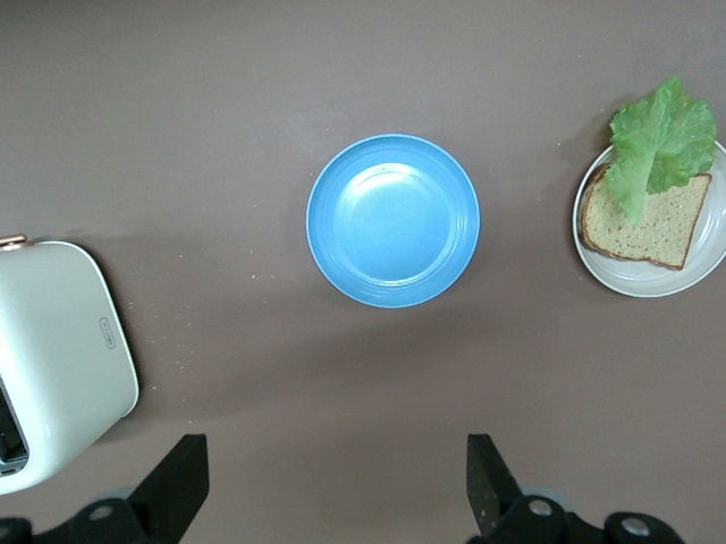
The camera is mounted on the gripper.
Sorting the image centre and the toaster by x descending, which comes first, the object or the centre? the centre
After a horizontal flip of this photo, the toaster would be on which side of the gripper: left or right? right
